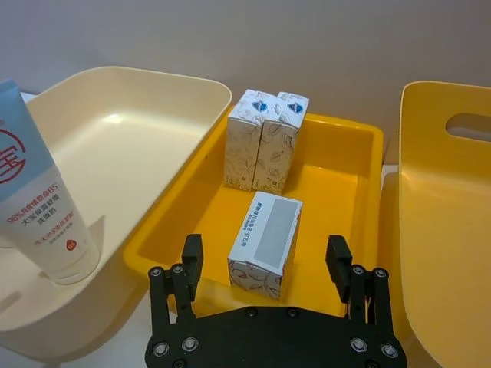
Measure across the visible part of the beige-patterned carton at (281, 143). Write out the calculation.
Physical span ≈ 3.4 cm
Endpoints: (261, 137), (294, 147)
Span in the image = √((294 − 261)² + (147 − 137)²) = 34 px
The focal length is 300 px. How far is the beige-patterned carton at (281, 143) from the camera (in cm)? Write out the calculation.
Distance from the camera = focal length × physical span / span in the image = 300 × 3.4 / 34 = 30.0 cm
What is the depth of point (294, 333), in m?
0.113
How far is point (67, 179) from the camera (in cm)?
38.5
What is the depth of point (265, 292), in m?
0.195
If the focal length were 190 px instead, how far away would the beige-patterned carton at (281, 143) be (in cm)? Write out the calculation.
Distance from the camera = focal length × physical span / span in the image = 190 × 3.4 / 34 = 19.0 cm
